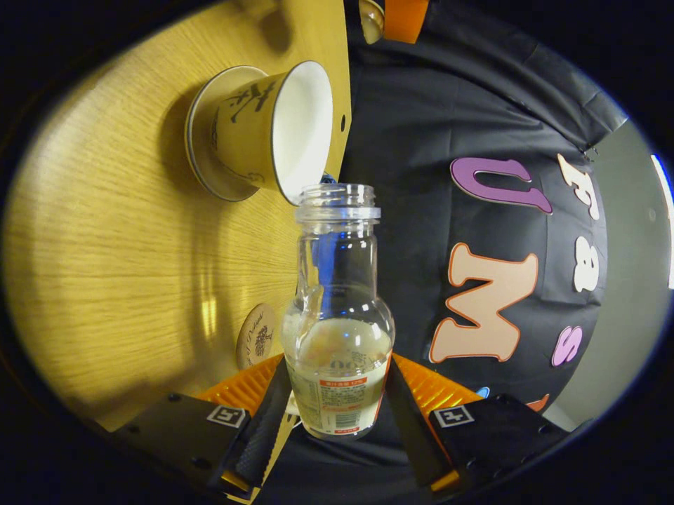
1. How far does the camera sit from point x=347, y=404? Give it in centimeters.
8.8
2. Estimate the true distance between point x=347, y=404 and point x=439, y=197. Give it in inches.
25.0
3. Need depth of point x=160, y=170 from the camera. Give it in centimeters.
8.4
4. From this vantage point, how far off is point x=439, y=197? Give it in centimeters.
58.6
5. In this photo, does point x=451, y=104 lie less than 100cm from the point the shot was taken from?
yes
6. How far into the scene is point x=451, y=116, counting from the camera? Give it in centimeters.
60.4
